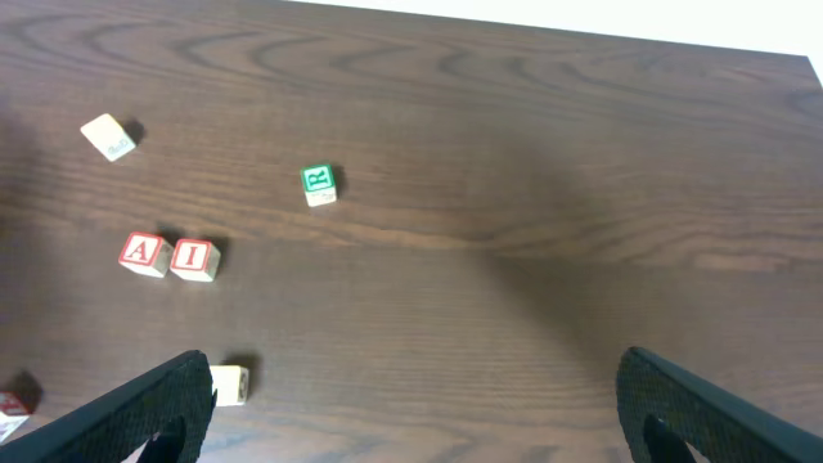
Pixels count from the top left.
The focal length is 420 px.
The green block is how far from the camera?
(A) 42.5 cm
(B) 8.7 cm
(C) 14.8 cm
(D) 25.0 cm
(A) 42.5 cm
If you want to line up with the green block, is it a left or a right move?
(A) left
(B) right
(A) left
